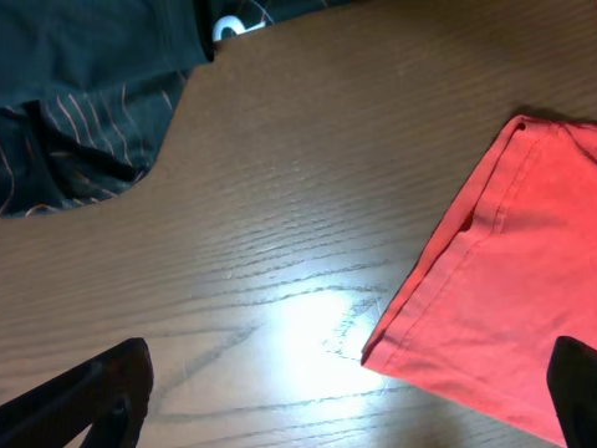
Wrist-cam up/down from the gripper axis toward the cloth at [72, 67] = up
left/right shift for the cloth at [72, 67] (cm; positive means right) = -15.8
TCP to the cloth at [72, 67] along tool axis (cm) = 17.2
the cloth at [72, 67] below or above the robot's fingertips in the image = above
